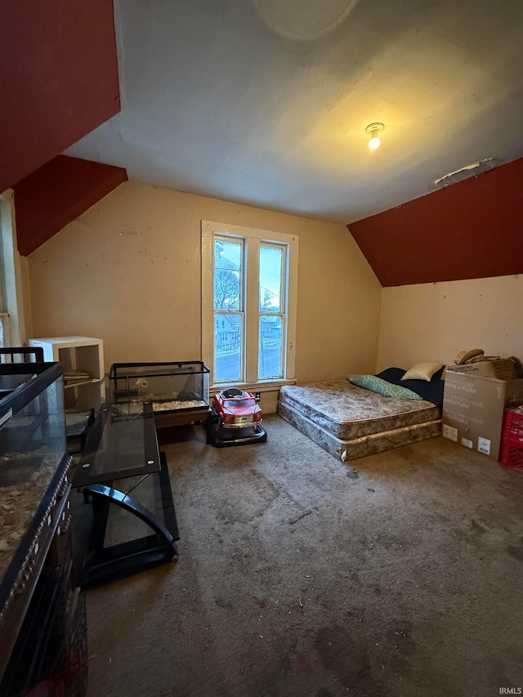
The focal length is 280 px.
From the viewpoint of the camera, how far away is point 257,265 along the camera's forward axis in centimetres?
321

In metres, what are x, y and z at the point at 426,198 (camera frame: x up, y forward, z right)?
(1.45, 2.71, 1.61)

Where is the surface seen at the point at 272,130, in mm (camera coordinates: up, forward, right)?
(1386, 1771, 70)

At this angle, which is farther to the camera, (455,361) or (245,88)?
(455,361)

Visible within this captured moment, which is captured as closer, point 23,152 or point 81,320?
point 23,152

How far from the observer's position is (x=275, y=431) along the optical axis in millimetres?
2957

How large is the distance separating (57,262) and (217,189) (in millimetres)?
1588

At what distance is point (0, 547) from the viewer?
0.80 m

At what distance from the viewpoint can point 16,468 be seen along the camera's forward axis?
1068mm

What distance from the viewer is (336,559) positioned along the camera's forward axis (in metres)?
1.40

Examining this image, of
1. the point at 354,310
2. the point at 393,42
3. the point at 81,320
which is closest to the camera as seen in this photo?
the point at 393,42

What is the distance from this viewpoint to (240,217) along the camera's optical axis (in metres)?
3.09

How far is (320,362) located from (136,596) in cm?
305

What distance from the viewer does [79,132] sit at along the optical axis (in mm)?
1484

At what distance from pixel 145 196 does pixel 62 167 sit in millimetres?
717

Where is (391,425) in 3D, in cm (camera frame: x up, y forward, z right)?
(-71, 259, 121)

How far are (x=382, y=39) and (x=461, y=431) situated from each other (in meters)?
2.89

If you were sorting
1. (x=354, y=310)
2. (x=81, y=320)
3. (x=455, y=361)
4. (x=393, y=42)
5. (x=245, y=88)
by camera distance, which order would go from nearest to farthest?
(x=393, y=42) → (x=245, y=88) → (x=81, y=320) → (x=455, y=361) → (x=354, y=310)

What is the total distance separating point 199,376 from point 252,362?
691 mm

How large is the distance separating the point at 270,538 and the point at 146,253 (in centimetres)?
258

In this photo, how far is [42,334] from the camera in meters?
2.40

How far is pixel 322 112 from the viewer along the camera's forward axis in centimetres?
161

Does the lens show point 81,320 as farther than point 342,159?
Yes
